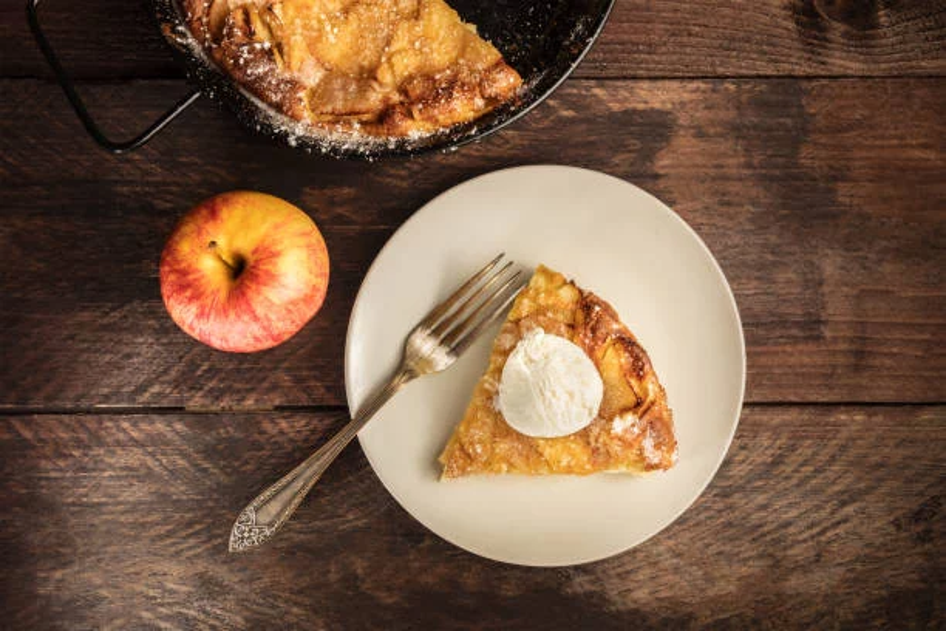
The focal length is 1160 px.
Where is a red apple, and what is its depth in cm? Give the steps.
Location: (245, 271)
Opposite edges: (161, 294), (325, 248)
Size in pixels = sqrt((325 - 161)**2 + (294 - 248)**2) = 170 px
Real size ~ 7.4 cm
Depth = focal length * real size / size in pixels = 1160 * 7.4 / 170 = 50.5 cm
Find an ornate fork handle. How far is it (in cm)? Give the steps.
Location: (303, 477)
Opposite edges: (231, 551), (408, 371)
Size in pixels = sqrt((408 - 231)**2 + (551 - 371)**2) = 252 px
Real size ~ 11.7 cm
Depth = focal length * real size / size in pixels = 1160 * 11.7 / 252 = 53.9 cm
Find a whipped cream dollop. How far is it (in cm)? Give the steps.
Location: (549, 387)
Opposite edges: (523, 337), (574, 432)
Size in pixels = sqrt((574 - 523)**2 + (432 - 337)**2) = 108 px
Real size ~ 4.8 cm
Depth = focal length * real size / size in pixels = 1160 * 4.8 / 108 = 51.6 cm
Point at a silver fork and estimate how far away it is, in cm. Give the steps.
Location: (413, 365)
Opposite edges: (231, 551), (512, 263)
Size in pixels = sqrt((512 - 231)**2 + (551 - 263)**2) = 402 px
Real size ~ 18.6 cm
Depth = focal length * real size / size in pixels = 1160 * 18.6 / 402 = 53.7 cm
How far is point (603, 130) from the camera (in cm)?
55.7
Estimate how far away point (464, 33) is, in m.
0.529
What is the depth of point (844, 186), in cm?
56.0
